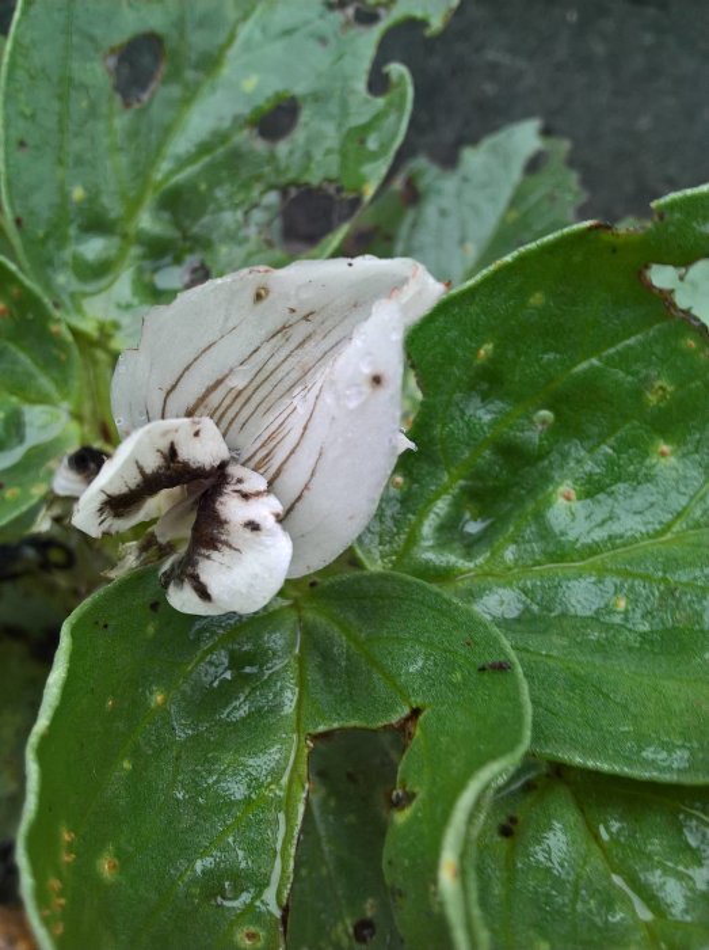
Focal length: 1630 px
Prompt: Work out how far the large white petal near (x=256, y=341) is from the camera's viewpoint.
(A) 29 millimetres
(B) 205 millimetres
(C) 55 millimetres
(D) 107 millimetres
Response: (D) 107 millimetres

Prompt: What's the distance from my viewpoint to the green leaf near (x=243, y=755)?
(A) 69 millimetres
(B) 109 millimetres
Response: (B) 109 millimetres

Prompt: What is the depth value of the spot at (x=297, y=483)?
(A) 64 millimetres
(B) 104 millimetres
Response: (B) 104 millimetres

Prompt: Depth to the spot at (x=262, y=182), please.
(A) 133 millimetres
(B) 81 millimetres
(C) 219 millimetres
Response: (A) 133 millimetres

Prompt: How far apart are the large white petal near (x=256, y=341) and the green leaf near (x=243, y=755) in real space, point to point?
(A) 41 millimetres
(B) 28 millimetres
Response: (B) 28 millimetres

